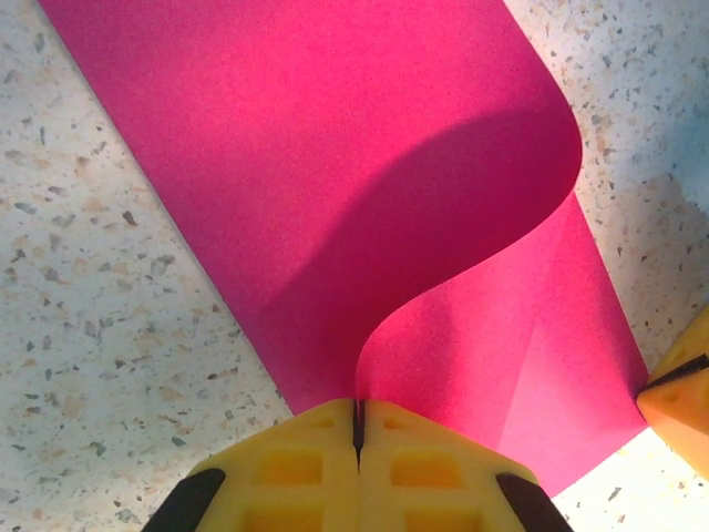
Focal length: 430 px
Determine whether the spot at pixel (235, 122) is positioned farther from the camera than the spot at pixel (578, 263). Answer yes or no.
no
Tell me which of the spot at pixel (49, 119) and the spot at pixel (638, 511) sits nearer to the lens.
Of the spot at pixel (49, 119) and the spot at pixel (638, 511), the camera is closer to the spot at pixel (49, 119).
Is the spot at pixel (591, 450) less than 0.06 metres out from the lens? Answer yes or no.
no
